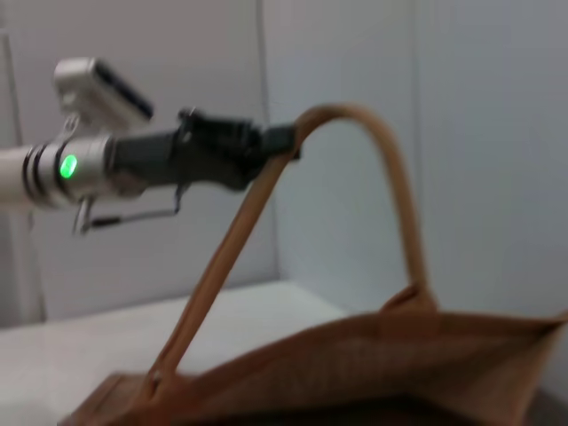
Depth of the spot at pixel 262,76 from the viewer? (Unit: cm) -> roughly 93.9 centimetres
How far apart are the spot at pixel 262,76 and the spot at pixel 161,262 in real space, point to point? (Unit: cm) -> roughly 36.2 centimetres
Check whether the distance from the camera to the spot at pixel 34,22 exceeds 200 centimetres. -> no
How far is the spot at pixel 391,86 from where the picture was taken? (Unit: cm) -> roughly 63.4 centimetres
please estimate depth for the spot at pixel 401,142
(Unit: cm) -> roughly 63.4 centimetres
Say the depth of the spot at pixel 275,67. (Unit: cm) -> roughly 89.3 centimetres
